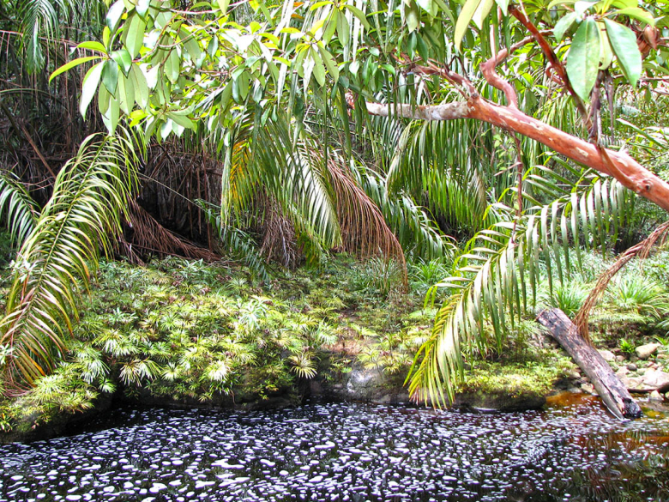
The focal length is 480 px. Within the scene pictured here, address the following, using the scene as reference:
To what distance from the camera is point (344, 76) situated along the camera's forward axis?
195 centimetres

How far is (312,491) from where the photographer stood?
2.51 meters

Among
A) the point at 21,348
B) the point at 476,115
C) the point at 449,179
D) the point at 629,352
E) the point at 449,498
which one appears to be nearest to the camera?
the point at 476,115

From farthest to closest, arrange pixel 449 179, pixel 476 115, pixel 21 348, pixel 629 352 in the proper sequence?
pixel 629 352, pixel 449 179, pixel 21 348, pixel 476 115

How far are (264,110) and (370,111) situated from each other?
65 centimetres

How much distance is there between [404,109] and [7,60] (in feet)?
15.1

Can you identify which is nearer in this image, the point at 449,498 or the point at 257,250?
the point at 449,498

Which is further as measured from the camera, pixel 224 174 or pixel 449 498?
pixel 224 174

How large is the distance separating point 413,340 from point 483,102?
2981 millimetres

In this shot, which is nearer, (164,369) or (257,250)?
(164,369)

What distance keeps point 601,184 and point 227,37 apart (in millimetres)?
1720

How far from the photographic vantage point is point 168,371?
362cm

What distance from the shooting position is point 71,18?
5.45 meters

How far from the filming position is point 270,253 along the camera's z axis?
5742mm

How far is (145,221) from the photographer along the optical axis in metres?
5.58

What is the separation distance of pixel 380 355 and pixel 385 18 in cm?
299

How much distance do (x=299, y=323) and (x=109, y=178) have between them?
240 centimetres

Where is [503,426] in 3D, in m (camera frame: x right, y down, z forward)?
(1.26, 1.31, 3.53)

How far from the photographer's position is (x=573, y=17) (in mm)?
872

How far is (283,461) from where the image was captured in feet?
9.41

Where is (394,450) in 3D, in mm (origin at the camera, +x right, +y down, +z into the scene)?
(381, 1277, 3035)

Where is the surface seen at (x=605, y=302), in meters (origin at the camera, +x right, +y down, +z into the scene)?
(3.27, 0.62, 5.74)

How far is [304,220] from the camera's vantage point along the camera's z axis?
4.13 meters
